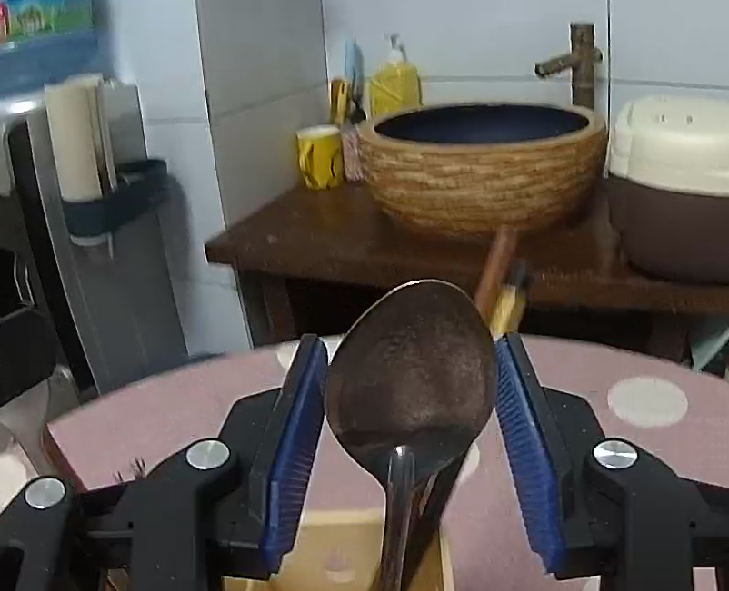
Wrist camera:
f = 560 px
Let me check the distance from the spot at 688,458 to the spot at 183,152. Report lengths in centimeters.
83.3 centimeters

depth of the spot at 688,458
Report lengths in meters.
0.360 meters

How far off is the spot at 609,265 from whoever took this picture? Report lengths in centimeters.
65.0 centimeters

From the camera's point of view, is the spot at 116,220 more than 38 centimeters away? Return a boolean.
true

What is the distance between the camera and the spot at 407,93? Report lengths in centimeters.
102.6 centimeters

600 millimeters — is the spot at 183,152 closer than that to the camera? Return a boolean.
false

